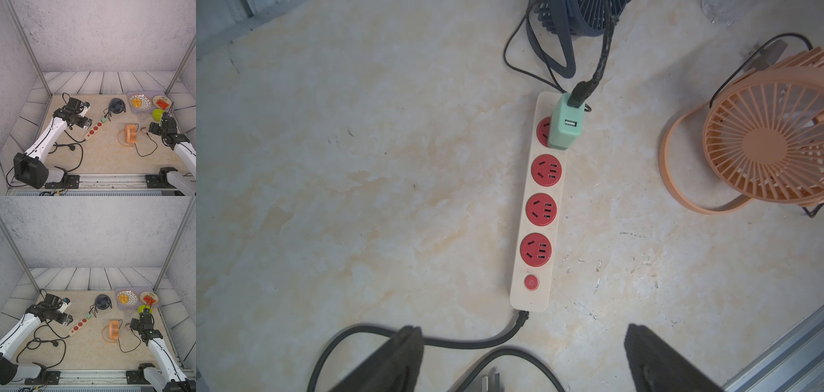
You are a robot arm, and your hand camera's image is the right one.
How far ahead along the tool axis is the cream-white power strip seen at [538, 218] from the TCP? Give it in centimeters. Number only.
16

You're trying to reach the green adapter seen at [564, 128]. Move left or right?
right

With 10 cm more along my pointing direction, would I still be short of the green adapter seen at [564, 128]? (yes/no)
yes

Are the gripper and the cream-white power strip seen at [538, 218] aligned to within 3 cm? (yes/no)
no

